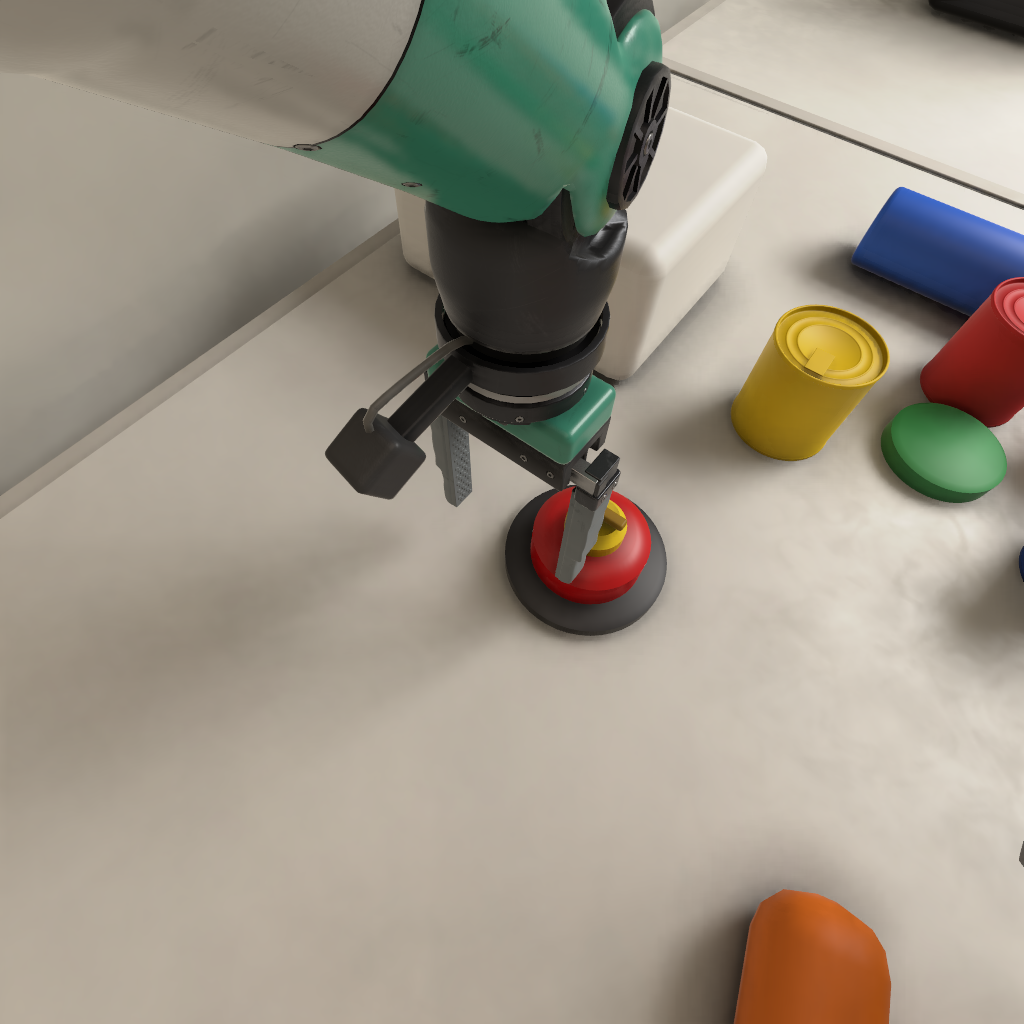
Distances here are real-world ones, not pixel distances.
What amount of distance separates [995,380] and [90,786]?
2.282ft

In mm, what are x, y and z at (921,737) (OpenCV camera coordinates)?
(262, 144, 381)

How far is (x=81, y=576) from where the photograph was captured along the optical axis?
0.41 m

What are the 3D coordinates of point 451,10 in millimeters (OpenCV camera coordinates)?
(-8, -66, 79)

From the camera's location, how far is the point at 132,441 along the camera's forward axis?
0.47 meters

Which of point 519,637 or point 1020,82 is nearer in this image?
point 519,637

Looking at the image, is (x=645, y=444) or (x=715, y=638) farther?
(x=645, y=444)

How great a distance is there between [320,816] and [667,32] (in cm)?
109.2

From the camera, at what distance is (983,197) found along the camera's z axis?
26.89 inches

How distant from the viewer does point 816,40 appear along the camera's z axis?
2.834ft

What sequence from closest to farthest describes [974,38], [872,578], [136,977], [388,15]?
[388,15] < [136,977] < [872,578] < [974,38]

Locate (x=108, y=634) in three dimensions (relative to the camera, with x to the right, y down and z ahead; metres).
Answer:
(-0.267, 0.081, 0.393)

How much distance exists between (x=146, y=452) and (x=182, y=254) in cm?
21.7

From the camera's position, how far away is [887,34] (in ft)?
2.90

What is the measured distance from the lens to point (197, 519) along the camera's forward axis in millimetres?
437

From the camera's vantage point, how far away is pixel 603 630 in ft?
1.30

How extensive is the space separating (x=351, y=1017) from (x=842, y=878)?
0.28 meters

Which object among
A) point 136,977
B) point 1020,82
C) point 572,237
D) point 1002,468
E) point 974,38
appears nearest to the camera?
point 572,237

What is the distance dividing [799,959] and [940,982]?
0.375 feet

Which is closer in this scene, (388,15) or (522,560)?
(388,15)

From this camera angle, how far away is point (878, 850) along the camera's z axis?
34.8 cm

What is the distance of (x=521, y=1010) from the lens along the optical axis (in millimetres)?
305

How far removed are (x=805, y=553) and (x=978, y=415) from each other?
0.707 ft
